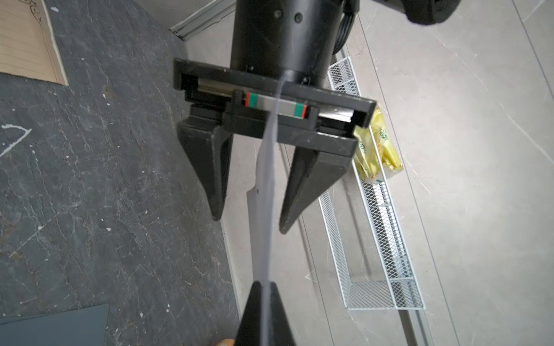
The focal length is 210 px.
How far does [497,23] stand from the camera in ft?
1.454

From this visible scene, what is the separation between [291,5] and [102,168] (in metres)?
0.373

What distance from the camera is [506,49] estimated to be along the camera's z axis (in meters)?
0.439

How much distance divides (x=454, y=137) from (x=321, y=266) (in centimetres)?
40.3

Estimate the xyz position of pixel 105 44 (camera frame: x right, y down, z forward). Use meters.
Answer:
(-0.320, -0.223, 0.374)

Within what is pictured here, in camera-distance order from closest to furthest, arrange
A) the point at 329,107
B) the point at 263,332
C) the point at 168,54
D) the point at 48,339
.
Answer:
1. the point at 263,332
2. the point at 329,107
3. the point at 48,339
4. the point at 168,54

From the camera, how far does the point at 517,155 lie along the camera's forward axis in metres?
0.435

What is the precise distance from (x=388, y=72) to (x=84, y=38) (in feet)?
1.991

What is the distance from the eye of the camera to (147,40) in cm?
48.2

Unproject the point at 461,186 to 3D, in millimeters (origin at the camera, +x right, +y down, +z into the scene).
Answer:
(386, 26, 460)

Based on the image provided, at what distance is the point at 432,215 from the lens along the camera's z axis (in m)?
0.475

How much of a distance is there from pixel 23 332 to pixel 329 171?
0.347 m

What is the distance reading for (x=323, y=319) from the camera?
0.541 m

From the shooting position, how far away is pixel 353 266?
52.3cm

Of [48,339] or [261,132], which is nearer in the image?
[261,132]

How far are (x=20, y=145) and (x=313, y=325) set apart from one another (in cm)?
64.3

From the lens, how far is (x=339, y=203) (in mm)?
534

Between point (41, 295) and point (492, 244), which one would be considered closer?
point (41, 295)

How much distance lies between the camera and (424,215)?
47.9 cm

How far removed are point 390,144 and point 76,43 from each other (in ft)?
1.832

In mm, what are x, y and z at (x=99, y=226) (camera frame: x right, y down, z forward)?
(-263, 73, 300)

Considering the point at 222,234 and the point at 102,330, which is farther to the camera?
the point at 222,234

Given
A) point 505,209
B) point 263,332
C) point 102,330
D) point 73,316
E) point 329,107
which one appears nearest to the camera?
point 263,332
